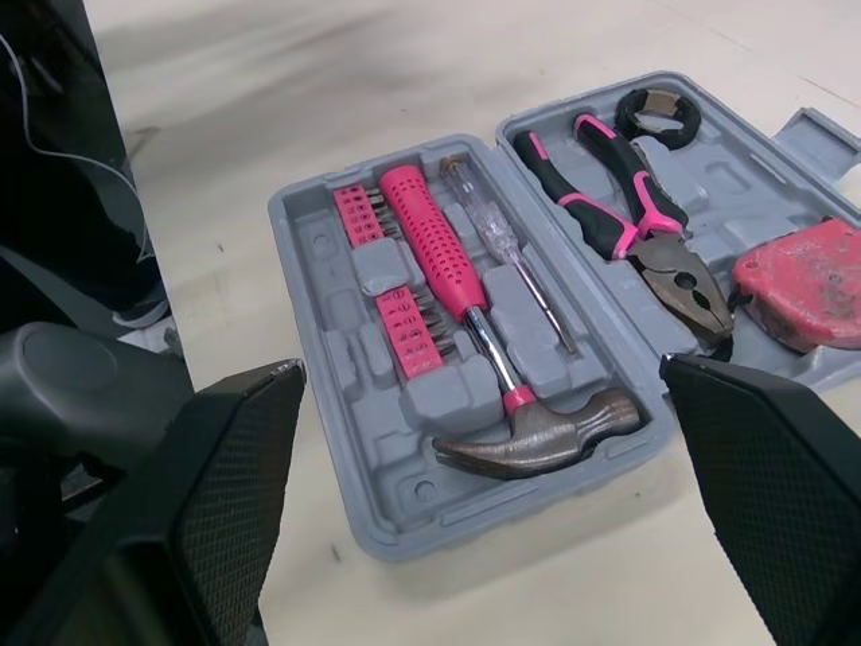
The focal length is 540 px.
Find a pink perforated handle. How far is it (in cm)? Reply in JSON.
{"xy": [440, 255], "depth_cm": 24.6}
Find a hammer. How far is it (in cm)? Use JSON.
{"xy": [548, 440], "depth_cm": 19.4}
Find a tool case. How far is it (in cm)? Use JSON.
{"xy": [748, 189], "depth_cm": 25.8}
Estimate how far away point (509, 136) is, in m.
0.30
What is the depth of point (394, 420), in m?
0.21
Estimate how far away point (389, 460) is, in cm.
19.8
